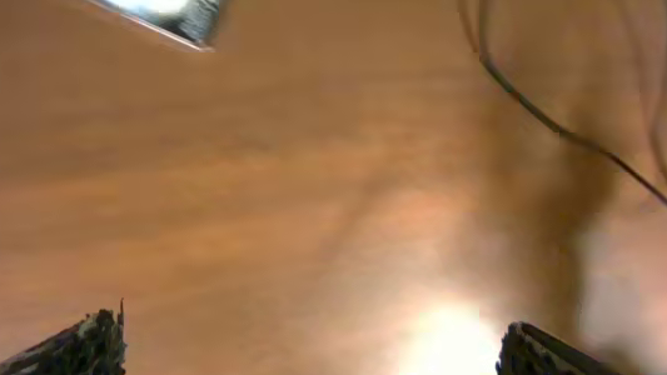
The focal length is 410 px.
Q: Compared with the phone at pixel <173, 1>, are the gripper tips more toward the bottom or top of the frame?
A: bottom
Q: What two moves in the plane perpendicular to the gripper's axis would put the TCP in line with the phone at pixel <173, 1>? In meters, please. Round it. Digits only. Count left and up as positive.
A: 0.11, 0.07
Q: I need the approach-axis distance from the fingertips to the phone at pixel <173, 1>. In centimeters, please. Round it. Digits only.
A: 27
